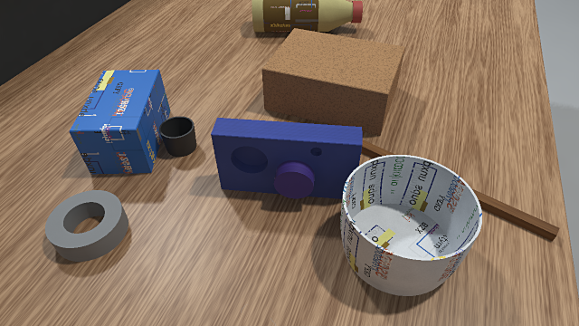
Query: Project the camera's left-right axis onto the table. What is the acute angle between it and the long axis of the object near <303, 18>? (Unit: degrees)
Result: 1 deg
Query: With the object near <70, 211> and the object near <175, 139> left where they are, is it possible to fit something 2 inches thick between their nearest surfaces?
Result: Yes
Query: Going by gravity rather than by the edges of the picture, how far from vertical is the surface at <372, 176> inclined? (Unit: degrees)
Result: 2 deg
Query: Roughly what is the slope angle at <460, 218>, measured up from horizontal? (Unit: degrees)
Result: 86 deg
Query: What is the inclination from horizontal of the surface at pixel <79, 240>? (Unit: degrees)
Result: 0 deg
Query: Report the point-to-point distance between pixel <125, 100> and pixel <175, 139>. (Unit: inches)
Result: 2 inches
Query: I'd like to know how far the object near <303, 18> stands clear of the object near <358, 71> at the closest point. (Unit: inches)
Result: 3 inches
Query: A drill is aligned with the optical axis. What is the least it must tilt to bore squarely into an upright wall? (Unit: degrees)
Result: 45 deg
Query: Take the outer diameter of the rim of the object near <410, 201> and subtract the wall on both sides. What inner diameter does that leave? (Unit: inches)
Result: 4 inches
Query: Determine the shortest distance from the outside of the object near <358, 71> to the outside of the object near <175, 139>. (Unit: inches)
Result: 3 inches
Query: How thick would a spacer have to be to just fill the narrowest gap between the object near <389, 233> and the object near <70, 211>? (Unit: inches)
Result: 7 inches
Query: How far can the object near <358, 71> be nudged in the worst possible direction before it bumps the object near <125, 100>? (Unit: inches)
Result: 4 inches
